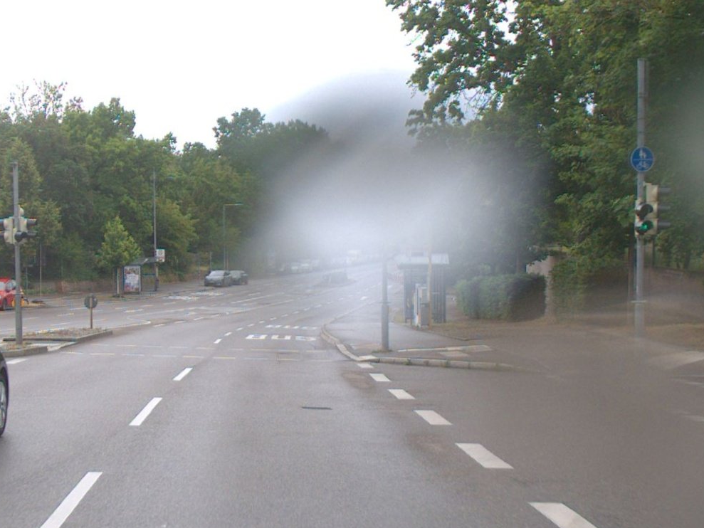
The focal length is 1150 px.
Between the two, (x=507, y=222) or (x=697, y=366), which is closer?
(x=697, y=366)

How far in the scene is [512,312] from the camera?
4467cm

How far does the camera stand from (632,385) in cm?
1817

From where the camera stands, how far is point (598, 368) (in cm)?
2098

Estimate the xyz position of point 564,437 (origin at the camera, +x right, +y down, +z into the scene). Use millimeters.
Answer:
(2153, 1694, 11977)

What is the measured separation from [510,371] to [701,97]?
822cm

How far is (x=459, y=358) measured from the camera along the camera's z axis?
73.0 feet

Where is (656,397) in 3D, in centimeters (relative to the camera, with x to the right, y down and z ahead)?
(417, 176, 1629)

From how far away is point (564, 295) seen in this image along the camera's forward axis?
36265 mm

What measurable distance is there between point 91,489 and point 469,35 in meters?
32.2

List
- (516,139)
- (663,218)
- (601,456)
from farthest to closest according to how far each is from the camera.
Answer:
1. (516,139)
2. (663,218)
3. (601,456)

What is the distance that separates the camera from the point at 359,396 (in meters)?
16.1

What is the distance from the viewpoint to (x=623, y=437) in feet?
40.1

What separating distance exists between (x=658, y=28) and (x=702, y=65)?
281cm

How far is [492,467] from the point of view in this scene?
9862 millimetres

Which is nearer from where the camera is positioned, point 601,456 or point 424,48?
point 601,456

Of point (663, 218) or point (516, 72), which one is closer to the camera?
point (663, 218)

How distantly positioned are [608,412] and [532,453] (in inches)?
150

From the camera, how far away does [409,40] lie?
38555 millimetres

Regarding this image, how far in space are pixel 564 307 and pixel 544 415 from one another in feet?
75.2

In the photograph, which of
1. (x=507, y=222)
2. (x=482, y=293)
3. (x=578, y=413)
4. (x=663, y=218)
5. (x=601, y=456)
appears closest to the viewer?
(x=601, y=456)

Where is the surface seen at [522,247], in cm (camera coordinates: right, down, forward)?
(788, -75, 5445)

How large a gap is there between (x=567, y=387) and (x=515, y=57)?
906 inches
